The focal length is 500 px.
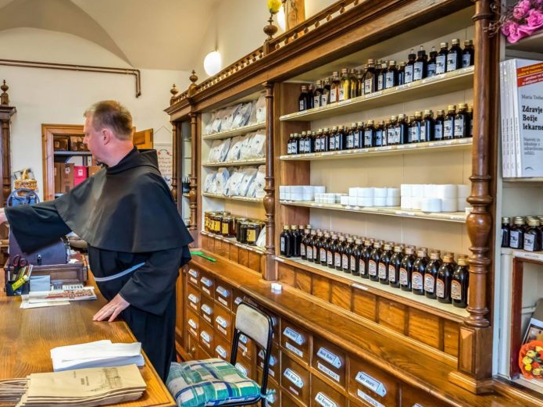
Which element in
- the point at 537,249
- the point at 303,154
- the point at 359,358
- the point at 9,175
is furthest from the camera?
the point at 9,175

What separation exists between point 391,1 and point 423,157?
0.71 meters

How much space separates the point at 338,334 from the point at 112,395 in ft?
3.69

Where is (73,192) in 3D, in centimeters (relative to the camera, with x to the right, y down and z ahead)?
(-99, -5, 245)

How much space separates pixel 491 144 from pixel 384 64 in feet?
2.72

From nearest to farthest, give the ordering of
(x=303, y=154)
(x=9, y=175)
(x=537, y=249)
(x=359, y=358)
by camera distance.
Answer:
(x=537, y=249) < (x=359, y=358) < (x=303, y=154) < (x=9, y=175)

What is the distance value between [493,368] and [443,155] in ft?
3.09

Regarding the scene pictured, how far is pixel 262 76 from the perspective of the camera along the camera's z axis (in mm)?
3088

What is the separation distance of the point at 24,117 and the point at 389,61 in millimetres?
4769

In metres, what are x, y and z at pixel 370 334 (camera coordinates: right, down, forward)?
(0.42, 0.56, 2.16)

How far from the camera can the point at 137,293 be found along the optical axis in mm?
1998

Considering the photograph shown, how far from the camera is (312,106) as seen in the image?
2912 mm

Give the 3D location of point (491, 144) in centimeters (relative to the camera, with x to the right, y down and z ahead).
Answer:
(68, -18, 162)

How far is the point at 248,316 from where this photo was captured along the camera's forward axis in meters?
2.46

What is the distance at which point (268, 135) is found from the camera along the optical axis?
9.95 feet

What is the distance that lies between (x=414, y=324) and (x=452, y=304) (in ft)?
0.59

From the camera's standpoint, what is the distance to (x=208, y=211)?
15.0 feet

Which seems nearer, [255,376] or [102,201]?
[102,201]

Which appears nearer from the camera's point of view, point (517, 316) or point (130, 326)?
point (517, 316)

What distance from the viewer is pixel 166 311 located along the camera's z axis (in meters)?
2.20

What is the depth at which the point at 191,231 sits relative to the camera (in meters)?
4.72

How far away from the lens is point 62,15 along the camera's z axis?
5490 mm

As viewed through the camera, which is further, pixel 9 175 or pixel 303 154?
pixel 9 175
